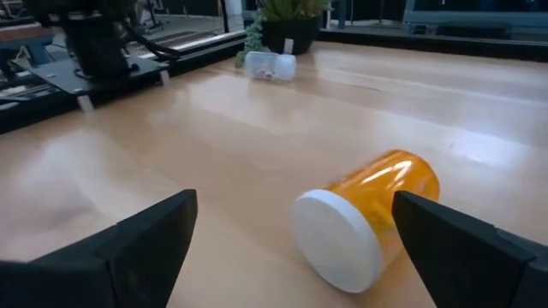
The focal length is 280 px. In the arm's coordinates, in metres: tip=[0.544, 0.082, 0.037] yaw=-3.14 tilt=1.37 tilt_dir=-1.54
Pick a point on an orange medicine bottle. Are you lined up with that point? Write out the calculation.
Orange medicine bottle: at (348, 242)
Where the gripper would land, going straight down: (304, 233)
Gap right in the image ≈ 0.016 m
Gap up in the image ≈ -0.012 m
Image right, in the arm's axes = (cos(yaw), sin(yaw)) = (cos(-3.14), sin(-3.14)) = (-1.000, -0.002)
Image up, in the arm's axes = (-sin(yaw), cos(yaw)) = (0.002, -1.000)
Move = gap right · image right + gap up · image up = 0.016 · (-1.000, -0.002) + (-0.012) · (0.002, -1.000) = (-0.016, 0.012) m
Goal = tip + move = (0.544, 0.082) + (-0.016, 0.012) = (0.528, 0.094) m
Distance to move = √((-0.016)² + 0.012²) = 0.02000 m
Lined up (within 0.02 m)? 0.02000 ≥ 0.02, so no
